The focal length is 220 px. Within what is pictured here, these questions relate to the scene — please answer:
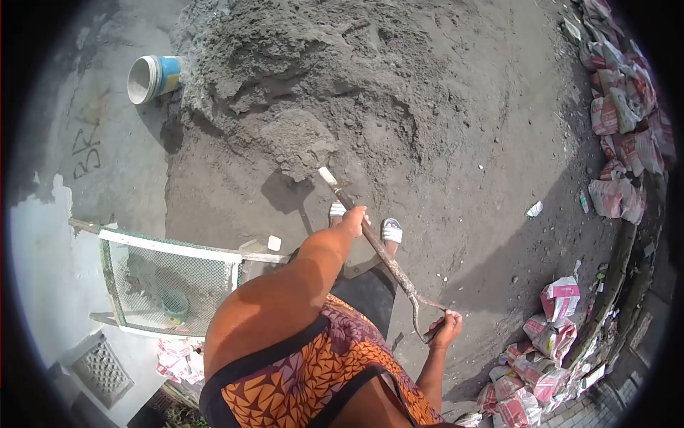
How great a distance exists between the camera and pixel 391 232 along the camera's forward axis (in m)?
1.25

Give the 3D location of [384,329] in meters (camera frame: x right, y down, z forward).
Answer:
(0.106, 0.338, 0.600)

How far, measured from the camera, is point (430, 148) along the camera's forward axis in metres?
1.15

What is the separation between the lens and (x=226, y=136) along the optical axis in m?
1.17

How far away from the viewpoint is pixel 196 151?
1.38 m

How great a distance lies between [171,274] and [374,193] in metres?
1.35

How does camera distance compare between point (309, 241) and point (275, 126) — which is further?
point (275, 126)

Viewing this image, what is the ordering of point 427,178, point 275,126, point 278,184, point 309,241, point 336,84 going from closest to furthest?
point 309,241, point 275,126, point 336,84, point 427,178, point 278,184

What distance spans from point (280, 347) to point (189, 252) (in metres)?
1.22

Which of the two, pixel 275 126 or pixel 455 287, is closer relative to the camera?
pixel 275 126

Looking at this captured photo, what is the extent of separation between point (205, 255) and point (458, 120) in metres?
1.71

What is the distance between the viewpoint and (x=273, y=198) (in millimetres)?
1365

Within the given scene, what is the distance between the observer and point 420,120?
42.78 inches

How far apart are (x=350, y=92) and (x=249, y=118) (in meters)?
0.63

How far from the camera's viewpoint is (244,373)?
0.12 m

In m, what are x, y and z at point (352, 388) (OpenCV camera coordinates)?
(0.003, 0.152, 0.153)

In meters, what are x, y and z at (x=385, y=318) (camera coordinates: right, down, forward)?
(0.115, 0.310, 0.626)

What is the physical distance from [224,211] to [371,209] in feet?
3.50

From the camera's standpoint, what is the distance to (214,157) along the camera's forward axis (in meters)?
1.33

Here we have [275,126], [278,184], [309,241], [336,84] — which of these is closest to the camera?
[309,241]

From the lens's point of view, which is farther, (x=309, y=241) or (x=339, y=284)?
(x=339, y=284)

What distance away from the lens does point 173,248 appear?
95.6 cm

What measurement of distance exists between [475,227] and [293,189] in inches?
46.16
